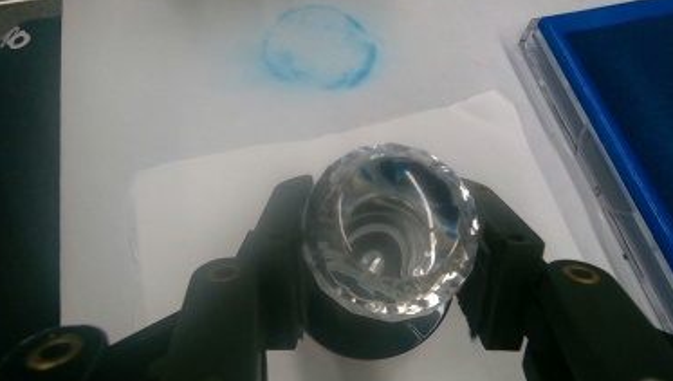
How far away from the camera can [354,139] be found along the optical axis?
0.152m

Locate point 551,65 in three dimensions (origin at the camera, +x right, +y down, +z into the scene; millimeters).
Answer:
(85, -49, 153)

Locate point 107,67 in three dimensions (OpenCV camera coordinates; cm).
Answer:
(-9.5, -5.1, 16.4)

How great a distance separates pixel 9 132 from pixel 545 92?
0.237 m

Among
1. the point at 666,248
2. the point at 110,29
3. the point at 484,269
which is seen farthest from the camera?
the point at 110,29

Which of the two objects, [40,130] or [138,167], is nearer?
[138,167]

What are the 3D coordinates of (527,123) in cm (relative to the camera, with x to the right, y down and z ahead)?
(7.7, -2.7, 15.6)

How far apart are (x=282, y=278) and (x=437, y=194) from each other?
3.8cm

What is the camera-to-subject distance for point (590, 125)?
142mm

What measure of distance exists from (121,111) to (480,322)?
150 mm

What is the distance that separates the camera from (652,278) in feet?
0.415

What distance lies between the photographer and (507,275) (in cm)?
7.6

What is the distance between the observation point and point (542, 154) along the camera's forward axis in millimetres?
151

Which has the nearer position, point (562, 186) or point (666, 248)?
point (666, 248)

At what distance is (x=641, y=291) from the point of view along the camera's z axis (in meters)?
0.130

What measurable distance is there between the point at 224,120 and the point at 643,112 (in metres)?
0.158

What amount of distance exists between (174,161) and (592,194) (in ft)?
0.518

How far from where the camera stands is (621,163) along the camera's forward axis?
13.4 cm

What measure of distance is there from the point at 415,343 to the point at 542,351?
5.6cm

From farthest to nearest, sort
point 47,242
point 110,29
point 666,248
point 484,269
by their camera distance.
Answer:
point 110,29
point 47,242
point 666,248
point 484,269

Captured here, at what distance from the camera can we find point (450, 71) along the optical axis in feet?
0.542

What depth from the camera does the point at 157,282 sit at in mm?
132

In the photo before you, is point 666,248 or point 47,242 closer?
point 666,248
